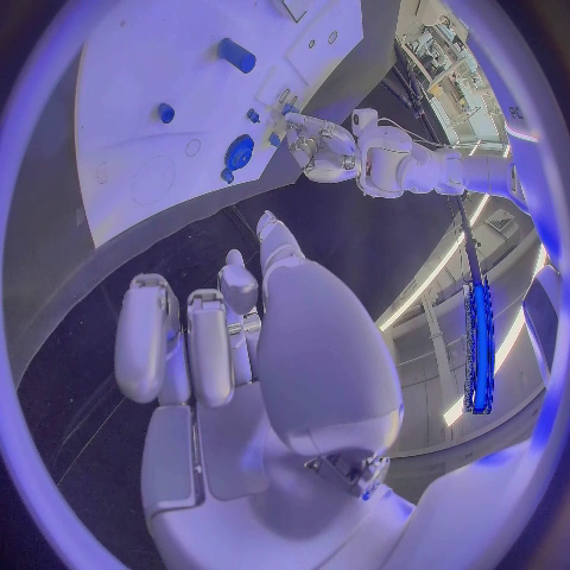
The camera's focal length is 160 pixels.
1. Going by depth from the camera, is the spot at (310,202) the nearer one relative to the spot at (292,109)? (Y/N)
N.
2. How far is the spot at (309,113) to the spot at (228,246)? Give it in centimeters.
Approximately 76.0 centimetres.
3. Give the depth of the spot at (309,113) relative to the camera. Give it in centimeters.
Approximately 31.9 centimetres.
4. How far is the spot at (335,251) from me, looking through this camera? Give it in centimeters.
Approximately 107.0 centimetres.
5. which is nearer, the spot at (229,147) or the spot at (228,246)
The spot at (229,147).
